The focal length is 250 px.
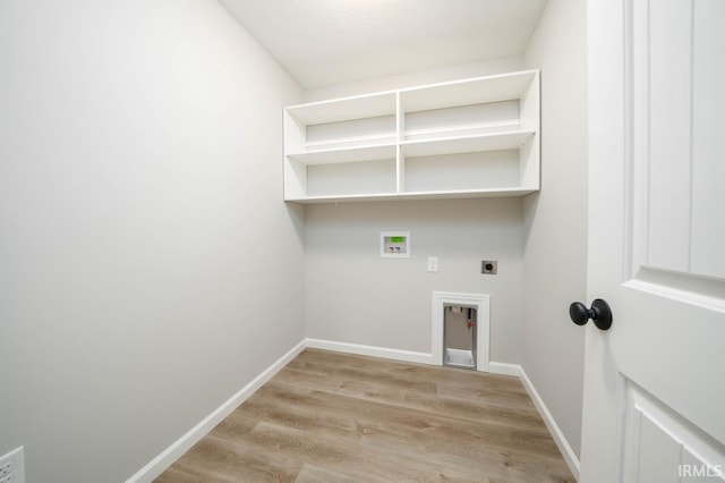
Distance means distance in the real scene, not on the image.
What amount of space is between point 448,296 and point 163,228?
1.93 meters

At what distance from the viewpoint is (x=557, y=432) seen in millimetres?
1293

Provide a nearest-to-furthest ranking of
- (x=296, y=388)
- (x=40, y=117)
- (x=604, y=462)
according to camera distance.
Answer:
(x=604, y=462) → (x=40, y=117) → (x=296, y=388)

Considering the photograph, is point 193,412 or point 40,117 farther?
point 193,412

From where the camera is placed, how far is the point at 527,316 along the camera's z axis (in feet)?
5.85

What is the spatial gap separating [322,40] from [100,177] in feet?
4.97

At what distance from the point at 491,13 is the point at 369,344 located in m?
2.50

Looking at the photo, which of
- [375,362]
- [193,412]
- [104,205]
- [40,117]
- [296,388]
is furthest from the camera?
[375,362]

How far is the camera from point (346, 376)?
192cm

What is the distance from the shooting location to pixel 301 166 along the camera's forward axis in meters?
2.25

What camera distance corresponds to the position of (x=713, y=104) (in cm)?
38

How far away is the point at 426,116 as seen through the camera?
79.0 inches

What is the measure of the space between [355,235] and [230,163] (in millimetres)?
1123

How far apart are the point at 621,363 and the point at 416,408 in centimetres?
134

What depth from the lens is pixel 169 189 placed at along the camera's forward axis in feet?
3.92

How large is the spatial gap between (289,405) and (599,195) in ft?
6.15

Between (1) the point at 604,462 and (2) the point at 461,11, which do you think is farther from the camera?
(2) the point at 461,11

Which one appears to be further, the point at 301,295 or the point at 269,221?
the point at 301,295

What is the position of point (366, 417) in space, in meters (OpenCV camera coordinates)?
(0.02, 1.06, 1.50)

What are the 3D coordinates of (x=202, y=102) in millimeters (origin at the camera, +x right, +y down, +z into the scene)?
(-867, -751, 1347)

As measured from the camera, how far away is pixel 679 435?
16.2 inches

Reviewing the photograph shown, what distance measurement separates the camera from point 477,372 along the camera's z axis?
77.8 inches

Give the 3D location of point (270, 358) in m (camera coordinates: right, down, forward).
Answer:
(-0.71, 0.90, 1.91)
